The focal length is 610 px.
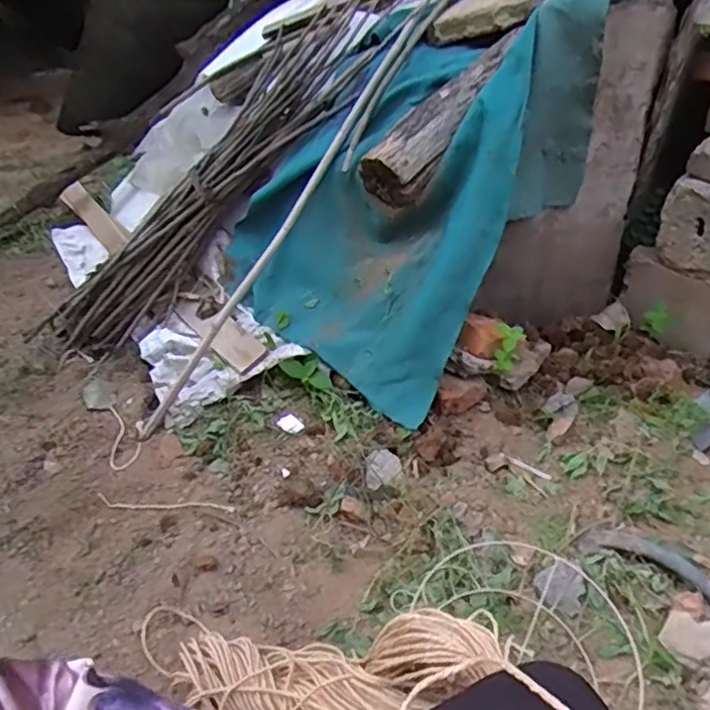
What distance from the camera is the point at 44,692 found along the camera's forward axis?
0.297m

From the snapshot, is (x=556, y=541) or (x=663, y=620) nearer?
(x=663, y=620)

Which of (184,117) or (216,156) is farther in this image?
(184,117)

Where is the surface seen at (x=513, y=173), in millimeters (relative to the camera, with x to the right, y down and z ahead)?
(301, -344, 1151)

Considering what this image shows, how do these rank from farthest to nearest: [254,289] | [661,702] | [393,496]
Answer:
[254,289] > [393,496] > [661,702]

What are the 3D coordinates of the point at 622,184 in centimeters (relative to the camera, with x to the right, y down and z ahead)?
(58.9, -37.7, 134.3)

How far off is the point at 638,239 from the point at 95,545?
137.9 cm

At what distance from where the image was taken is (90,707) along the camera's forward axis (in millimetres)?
292

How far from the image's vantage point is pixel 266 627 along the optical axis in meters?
0.962

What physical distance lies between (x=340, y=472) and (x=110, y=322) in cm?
76.7

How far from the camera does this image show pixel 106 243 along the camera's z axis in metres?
2.066

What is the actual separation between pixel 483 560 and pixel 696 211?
33.18 inches

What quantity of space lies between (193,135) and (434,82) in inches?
30.29

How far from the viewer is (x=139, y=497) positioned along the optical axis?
1.193 meters

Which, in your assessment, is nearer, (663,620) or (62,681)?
(62,681)

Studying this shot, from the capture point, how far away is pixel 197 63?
80.23 inches

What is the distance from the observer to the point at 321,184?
4.488 feet

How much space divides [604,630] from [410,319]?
0.651m

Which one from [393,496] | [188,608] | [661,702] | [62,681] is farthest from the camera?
[393,496]

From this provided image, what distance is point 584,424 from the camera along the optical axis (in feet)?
4.163

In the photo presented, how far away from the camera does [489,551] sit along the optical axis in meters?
0.996

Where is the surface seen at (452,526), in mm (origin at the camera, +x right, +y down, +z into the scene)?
(165, 291, 1045)

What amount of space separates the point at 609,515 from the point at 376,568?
0.412 metres
